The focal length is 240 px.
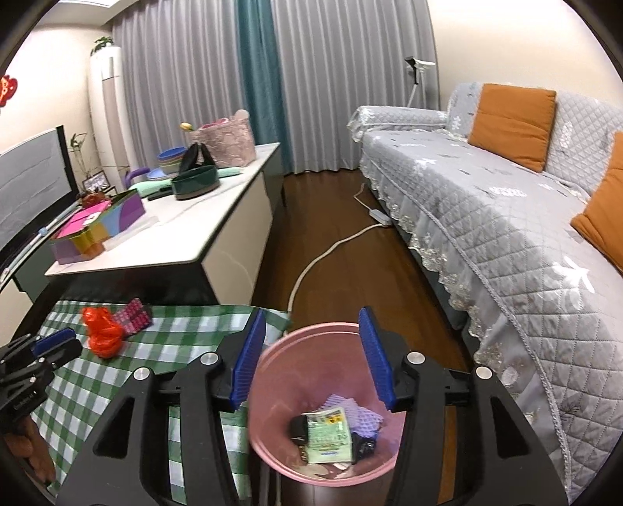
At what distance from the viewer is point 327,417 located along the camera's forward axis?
0.390m

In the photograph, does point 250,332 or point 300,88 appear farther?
point 300,88

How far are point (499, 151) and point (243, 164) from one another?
3.625 ft

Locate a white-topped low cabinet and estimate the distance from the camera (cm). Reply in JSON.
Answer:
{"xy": [187, 233], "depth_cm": 39.5}

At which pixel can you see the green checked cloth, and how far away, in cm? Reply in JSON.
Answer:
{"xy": [187, 330], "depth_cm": 33.4}

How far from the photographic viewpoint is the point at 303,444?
360mm

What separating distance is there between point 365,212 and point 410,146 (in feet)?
1.665

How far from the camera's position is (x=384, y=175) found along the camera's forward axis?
1.047m

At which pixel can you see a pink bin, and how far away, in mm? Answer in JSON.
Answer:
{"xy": [272, 389], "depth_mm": 349}

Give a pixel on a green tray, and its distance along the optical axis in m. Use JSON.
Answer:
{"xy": [194, 185], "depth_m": 0.565}

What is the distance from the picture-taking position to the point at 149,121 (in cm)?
164.9

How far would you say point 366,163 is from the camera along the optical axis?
4.509 ft

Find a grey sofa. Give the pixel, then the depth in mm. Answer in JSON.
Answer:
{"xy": [486, 218], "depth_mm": 379}

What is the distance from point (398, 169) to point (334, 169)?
1.322 m

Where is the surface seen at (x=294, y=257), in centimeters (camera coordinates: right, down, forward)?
(-7.3, 0.9, 101.6)

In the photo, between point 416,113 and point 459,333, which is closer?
point 459,333

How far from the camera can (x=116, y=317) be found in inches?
12.55

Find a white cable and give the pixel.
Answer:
(322,253)

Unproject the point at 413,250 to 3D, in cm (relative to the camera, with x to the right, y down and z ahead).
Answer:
(38.2, -1.8, 84.0)

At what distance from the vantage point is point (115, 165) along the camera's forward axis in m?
1.401

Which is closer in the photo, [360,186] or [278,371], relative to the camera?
[278,371]

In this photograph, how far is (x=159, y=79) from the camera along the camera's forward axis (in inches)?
55.97

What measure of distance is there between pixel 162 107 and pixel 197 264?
2.249 meters
